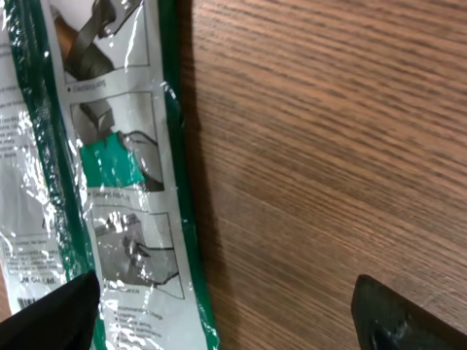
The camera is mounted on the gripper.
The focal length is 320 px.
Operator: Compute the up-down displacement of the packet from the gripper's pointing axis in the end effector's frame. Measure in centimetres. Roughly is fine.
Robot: 6 centimeters up
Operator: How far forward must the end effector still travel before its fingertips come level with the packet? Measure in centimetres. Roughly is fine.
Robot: 7 centimeters
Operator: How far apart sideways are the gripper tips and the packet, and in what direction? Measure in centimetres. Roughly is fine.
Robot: 7 centimeters left
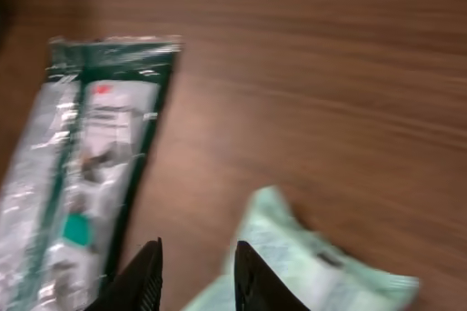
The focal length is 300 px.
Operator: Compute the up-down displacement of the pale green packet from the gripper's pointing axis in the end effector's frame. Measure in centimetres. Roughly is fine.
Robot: 5 centimeters down
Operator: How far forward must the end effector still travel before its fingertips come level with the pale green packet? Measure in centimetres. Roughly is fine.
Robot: 3 centimeters
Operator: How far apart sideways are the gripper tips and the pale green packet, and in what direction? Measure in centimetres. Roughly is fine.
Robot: 7 centimeters right
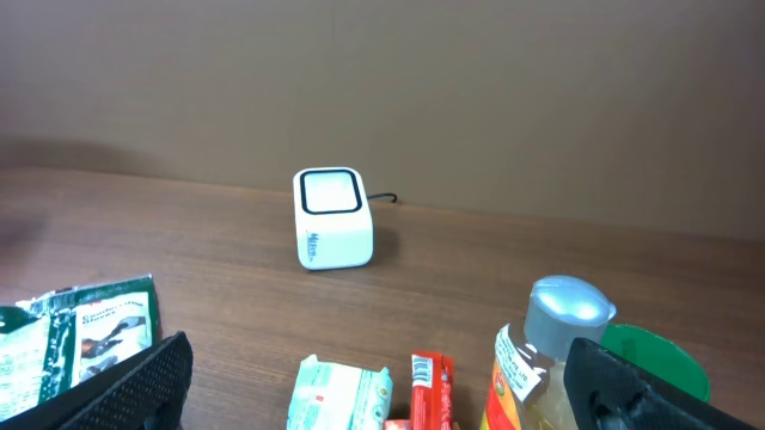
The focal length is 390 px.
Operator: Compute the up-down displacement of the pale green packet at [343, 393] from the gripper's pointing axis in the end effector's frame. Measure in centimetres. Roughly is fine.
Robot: 15 centimeters down
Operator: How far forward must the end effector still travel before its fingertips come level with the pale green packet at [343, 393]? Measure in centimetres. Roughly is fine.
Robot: 12 centimeters
